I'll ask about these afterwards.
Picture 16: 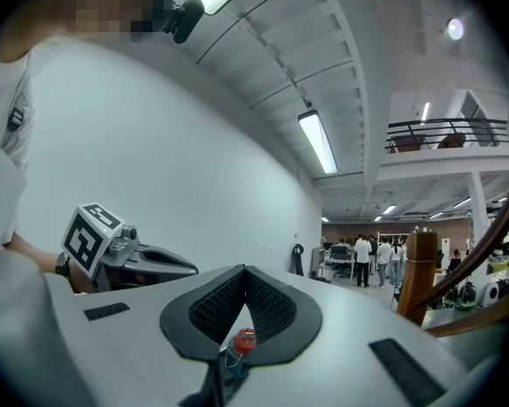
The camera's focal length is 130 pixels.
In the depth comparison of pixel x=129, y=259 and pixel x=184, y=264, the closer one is pixel x=129, y=259.
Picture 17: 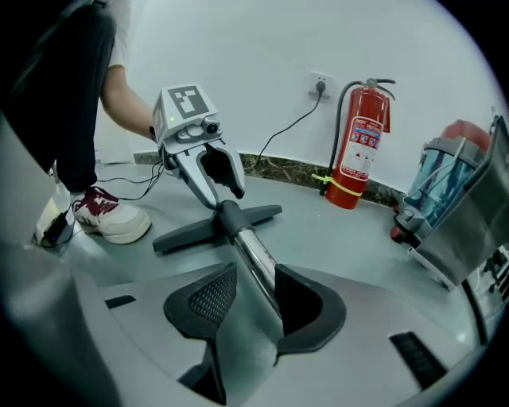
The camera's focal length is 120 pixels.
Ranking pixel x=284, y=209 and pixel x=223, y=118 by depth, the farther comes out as pixel x=223, y=118.
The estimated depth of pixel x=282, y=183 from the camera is fifty-two centimetres.
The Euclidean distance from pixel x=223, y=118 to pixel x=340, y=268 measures sixty-five centimetres.
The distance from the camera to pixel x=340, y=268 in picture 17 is nineteen centimetres.
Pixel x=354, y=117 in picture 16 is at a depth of one hundred twenty-one centimetres.
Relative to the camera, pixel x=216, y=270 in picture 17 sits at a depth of nine centimetres.
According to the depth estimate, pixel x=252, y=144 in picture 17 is forty-nine centimetres from the camera.
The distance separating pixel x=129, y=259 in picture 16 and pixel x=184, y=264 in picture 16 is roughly eight centimetres.
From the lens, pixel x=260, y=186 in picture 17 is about forty-seven centimetres away.
